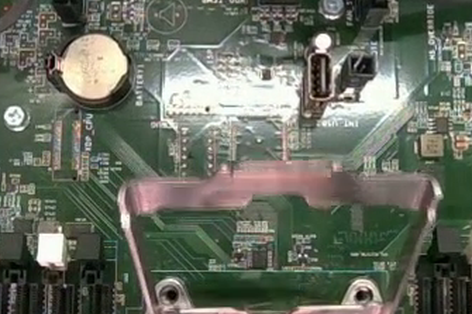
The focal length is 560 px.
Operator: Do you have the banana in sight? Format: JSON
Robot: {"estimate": false}
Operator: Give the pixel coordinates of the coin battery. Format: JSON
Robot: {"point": [93, 69]}
